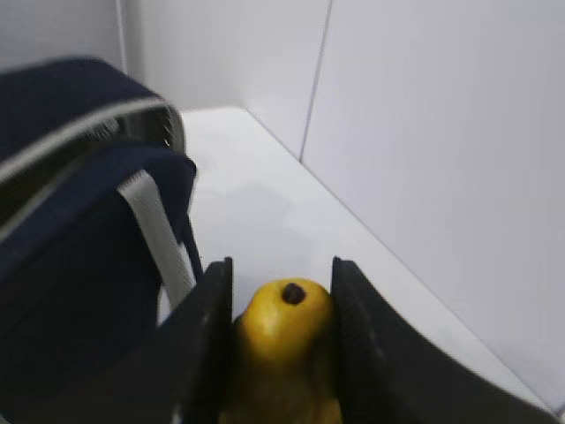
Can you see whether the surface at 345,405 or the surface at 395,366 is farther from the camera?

The surface at 345,405.

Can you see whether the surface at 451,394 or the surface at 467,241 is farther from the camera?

The surface at 467,241.

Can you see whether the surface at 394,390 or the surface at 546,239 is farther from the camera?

The surface at 546,239.

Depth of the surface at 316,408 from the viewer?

9.8 centimetres.

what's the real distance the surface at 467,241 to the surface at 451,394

42.0 centimetres.

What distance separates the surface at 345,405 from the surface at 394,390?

3.7 centimetres.

